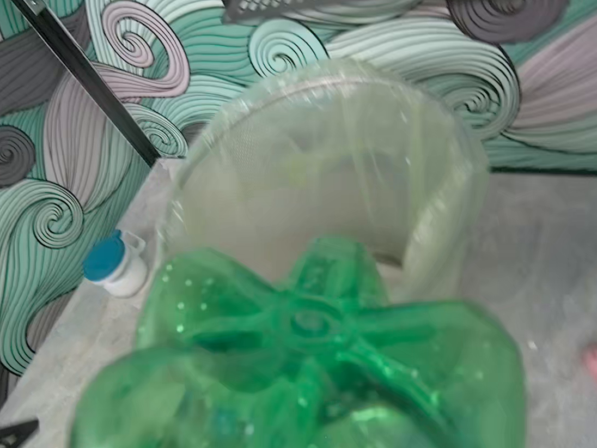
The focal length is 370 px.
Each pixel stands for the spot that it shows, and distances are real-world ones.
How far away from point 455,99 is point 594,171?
22.3 cm

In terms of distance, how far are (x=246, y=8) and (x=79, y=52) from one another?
0.546 metres

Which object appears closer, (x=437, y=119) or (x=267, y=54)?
(x=437, y=119)

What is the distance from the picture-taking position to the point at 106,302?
0.691 metres

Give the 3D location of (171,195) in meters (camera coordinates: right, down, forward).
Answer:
(-0.119, -0.024, 0.345)

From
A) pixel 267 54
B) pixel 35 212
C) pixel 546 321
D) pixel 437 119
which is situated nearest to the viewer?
pixel 437 119

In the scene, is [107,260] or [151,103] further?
[151,103]

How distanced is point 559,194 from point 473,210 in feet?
1.259

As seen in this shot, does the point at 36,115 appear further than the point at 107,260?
Yes

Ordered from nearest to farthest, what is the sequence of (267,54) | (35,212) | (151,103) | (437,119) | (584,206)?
1. (437,119)
2. (584,206)
3. (267,54)
4. (35,212)
5. (151,103)

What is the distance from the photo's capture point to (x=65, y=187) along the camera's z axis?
76.2 centimetres

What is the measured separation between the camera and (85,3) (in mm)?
653

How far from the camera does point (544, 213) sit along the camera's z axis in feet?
1.728

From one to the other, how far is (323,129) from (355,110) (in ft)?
0.141

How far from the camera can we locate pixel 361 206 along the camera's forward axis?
18.59 inches

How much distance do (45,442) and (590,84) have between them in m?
0.919

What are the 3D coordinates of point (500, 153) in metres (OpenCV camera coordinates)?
(0.316, -0.101, 0.598)

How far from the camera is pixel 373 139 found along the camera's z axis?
0.384m

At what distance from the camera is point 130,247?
0.671m

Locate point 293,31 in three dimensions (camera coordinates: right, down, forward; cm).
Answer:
(-0.8, -26.6, 56.8)

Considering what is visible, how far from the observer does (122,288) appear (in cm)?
65.8

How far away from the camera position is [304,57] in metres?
0.593

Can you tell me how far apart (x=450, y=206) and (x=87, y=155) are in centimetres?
79.8
